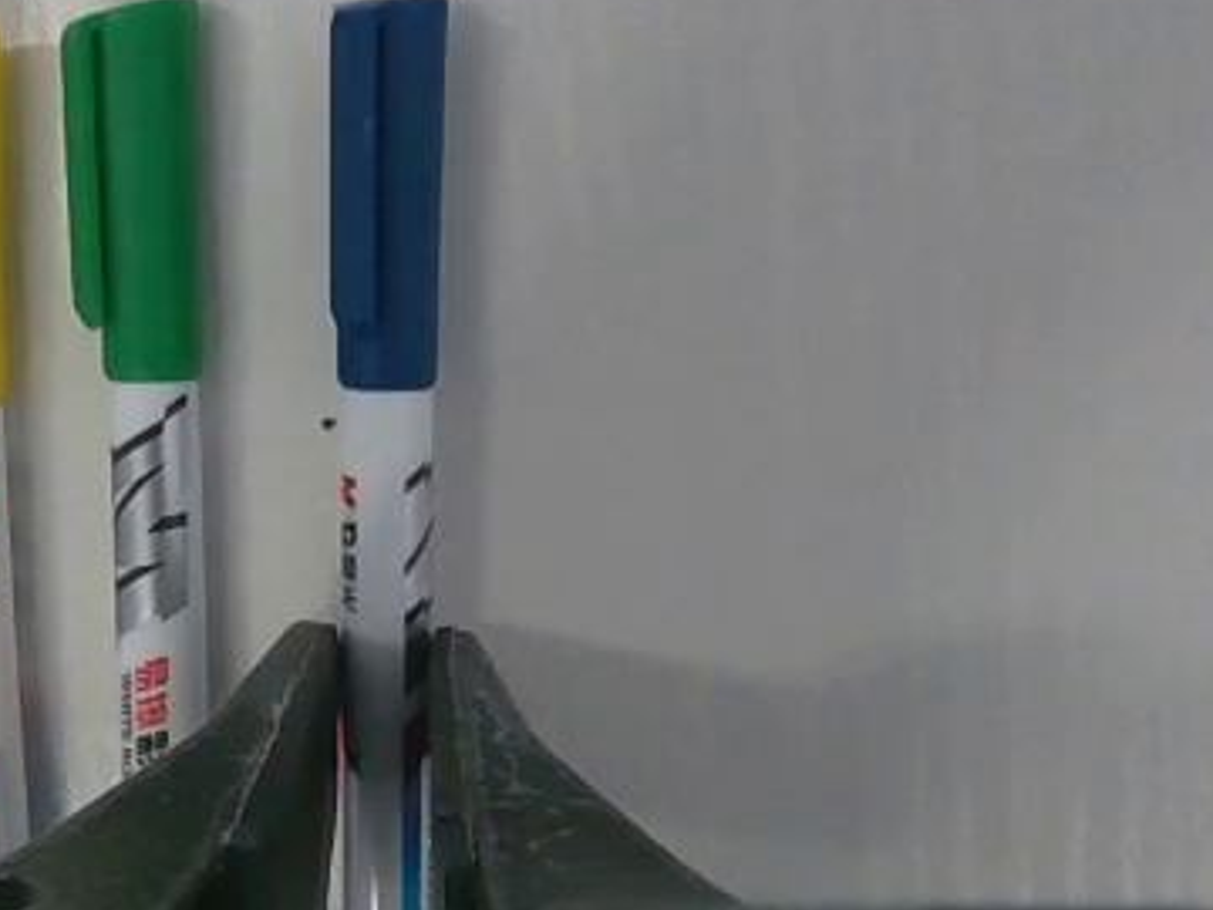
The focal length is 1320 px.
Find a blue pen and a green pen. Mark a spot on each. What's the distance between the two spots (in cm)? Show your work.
Blue pen: at (385, 456), depth ≈ 14.3 cm
Green pen: at (143, 355), depth ≈ 14.4 cm
Offset across the image ≈ 2.9 cm
Depth offset = 14.4 − 14.3 = 0.1 cm
Total distance = √(offset across the image² + depth offset²) = √(2.9² + 0.1²) = 2.9 cm
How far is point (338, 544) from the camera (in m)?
0.153
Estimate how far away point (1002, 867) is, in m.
0.149
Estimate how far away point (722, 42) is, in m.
0.140
